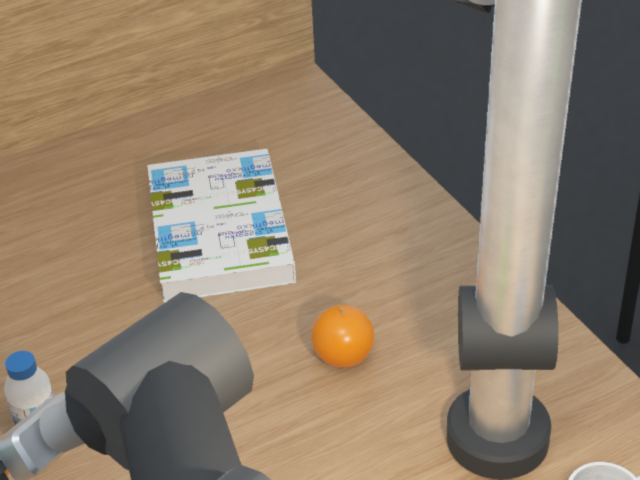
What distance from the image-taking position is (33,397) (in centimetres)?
126.2

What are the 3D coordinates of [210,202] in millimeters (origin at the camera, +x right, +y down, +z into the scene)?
(-140, -48, 1570)

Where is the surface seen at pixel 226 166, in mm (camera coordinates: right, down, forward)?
(-124, -97, 1626)

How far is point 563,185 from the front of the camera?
2910 millimetres

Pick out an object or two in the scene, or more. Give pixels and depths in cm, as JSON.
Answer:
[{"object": "book", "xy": [219, 225], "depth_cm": 153.5}]

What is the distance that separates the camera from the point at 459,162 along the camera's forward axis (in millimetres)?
2995

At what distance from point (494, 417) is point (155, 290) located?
1.560 feet

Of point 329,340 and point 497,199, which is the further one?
point 329,340

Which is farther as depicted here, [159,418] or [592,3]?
[592,3]

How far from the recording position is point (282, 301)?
4.831 ft

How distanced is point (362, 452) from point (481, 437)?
0.128 meters

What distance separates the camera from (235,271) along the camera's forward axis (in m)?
1.469

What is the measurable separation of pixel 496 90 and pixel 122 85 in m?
0.896

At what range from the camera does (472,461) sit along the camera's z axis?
1.251m

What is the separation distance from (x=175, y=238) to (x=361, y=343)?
30.4 cm

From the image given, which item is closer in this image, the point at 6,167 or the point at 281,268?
the point at 281,268

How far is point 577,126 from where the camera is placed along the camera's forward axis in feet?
10.125

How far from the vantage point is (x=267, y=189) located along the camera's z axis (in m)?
1.586
